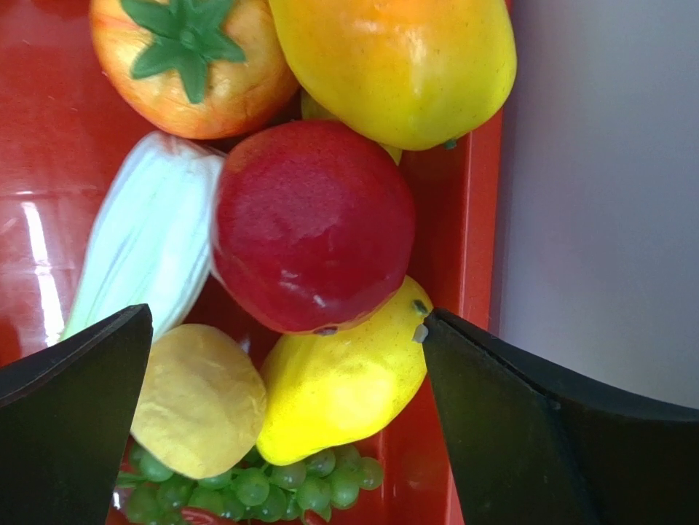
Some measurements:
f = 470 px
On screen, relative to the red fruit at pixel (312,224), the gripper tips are lower.
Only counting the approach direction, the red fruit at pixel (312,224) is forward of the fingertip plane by 0.019 metres.
